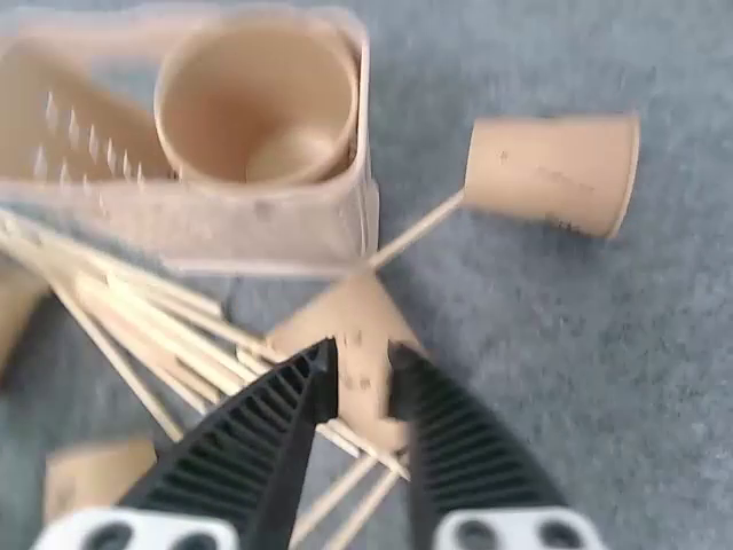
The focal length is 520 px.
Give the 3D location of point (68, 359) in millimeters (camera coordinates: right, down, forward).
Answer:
(-189, 57, 335)

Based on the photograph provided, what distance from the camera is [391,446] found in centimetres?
30.5

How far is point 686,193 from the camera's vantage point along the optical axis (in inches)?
12.54

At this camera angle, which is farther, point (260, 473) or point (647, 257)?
point (647, 257)

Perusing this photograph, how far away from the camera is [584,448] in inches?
11.83

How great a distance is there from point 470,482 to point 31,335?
0.350m

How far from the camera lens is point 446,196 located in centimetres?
33.2

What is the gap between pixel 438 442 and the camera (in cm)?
9.4

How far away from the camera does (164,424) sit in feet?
1.057

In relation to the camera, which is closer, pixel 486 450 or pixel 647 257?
pixel 486 450

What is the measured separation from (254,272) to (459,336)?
13.6 centimetres

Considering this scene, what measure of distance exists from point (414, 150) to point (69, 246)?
248 mm

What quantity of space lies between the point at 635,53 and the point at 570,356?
0.660 feet

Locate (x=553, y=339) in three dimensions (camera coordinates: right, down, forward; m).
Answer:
(0.114, 0.042, 0.311)

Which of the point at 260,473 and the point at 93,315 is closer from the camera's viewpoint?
the point at 260,473

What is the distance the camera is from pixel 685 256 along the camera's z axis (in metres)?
0.312

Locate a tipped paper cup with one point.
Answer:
[354,312]

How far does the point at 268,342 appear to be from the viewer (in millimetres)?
322
